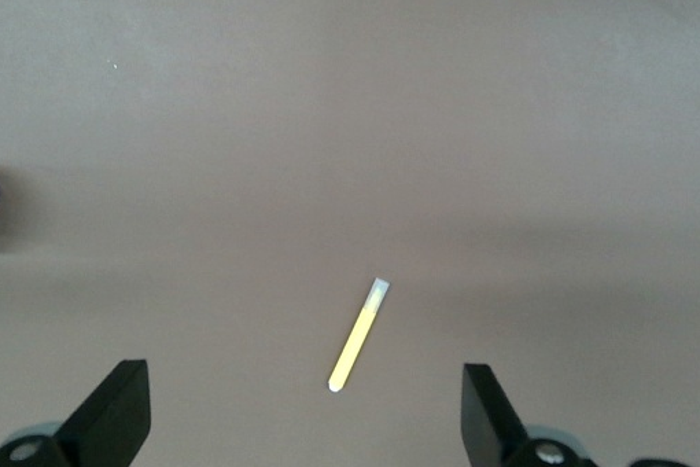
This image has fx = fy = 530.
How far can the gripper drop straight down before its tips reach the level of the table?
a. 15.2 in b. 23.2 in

a.

